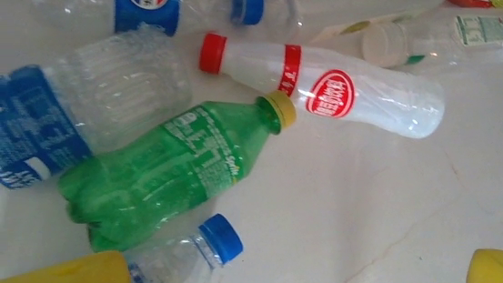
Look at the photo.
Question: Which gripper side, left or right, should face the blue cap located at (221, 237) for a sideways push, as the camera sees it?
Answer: left

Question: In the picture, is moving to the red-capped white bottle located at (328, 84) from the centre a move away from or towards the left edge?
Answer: away from

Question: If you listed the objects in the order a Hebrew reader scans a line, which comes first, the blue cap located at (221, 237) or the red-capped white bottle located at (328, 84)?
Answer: the red-capped white bottle

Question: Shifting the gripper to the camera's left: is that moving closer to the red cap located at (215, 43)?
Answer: yes

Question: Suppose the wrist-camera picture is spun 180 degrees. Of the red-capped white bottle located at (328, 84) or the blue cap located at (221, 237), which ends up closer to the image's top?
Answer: the blue cap

